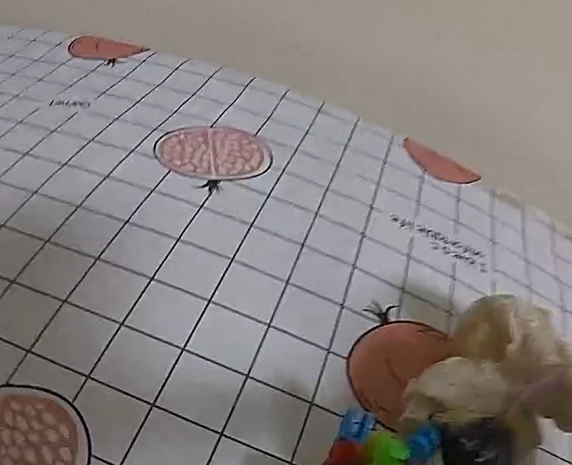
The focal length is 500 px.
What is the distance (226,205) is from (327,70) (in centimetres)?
20.8

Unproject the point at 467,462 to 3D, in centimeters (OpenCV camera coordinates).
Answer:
(6.1, 7.1, 14.1)

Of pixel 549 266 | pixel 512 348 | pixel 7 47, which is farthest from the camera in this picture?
pixel 7 47

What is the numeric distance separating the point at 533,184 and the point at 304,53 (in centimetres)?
23.3

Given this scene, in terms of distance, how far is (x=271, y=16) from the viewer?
407 millimetres

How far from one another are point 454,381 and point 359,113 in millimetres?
304

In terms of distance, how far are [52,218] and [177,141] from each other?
100 millimetres

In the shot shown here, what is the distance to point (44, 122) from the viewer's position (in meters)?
0.298

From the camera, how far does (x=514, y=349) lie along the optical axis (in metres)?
0.180

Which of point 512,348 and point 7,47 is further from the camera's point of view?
point 7,47

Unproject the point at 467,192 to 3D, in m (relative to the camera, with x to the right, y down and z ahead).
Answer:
(0.135, -0.036, 0.356)

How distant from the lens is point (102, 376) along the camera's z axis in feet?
0.592

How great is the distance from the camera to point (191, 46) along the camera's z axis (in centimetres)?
43.4

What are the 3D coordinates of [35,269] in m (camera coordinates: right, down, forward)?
(-0.116, 0.012, 0.211)

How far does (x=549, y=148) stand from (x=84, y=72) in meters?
0.387

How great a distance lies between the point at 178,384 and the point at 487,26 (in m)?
0.357

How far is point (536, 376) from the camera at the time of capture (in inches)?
6.50

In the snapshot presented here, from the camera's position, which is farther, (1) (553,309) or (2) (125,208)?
(1) (553,309)

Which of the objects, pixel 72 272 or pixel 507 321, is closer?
pixel 507 321

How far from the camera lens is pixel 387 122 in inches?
16.84

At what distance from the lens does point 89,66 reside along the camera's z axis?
1.191ft

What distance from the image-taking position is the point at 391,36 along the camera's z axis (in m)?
0.391

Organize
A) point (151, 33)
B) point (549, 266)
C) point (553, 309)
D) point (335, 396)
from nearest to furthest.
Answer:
1. point (335, 396)
2. point (553, 309)
3. point (549, 266)
4. point (151, 33)
